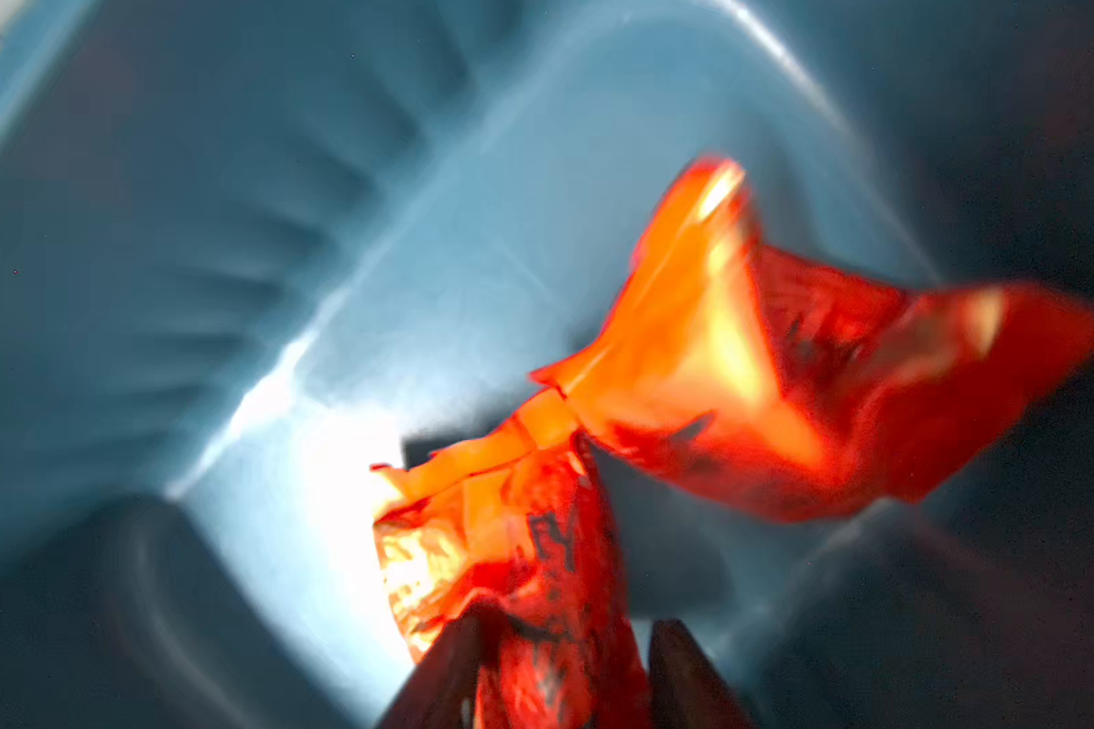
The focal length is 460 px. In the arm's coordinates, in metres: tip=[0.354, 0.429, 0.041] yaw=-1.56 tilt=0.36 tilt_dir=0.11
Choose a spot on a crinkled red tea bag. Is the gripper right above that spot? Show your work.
Crinkled red tea bag: pixel (536, 541)
Spot straight below the gripper: (572, 643)
Offset right in the picture ~ -0.007 m
Offset up in the picture ~ 0.025 m
Picture right, in the arm's axes = (cos(yaw), sin(yaw)) = (cos(-1.56), sin(-1.56)) = (0.011, -1.000)
Picture up, in the arm's axes = (-sin(yaw), cos(yaw)) = (1.000, 0.011)
Move = offset right * picture right + offset up * picture up = -0.007 * (0.011, -1.000) + 0.025 * (1.000, 0.011) = (0.025, 0.007) m
Target = tip + move = (0.354, 0.429) + (0.025, 0.007) = (0.379, 0.436) m
Distance to move = sqrt(0.025**2 + 0.007**2) = 0.026 m
Lined up (within 0.02 m)? 0.026 >= 0.02, so no
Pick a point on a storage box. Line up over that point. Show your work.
Storage box: pixel (149, 267)
Spot straight below the gripper: (572, 643)
Offset right in the picture ~ -0.071 m
Offset up in the picture ~ 0.070 m
Picture right, in the arm's axes = (cos(yaw), sin(yaw)) = (cos(-1.56), sin(-1.56)) = (0.011, -1.000)
Picture up, in the arm's axes = (-sin(yaw), cos(yaw)) = (1.000, 0.011)
Move = offset right * picture right + offset up * picture up = -0.071 * (0.011, -1.000) + 0.070 * (1.000, 0.011) = (0.069, 0.072) m
Target = tip + move = (0.354, 0.429) + (0.069, 0.072) = (0.423, 0.501) m
Distance to move = sqrt(0.069**2 + 0.072**2) = 0.100 m
Lined up before the move (within 0.02 m)? 0.100 >= 0.02, so no
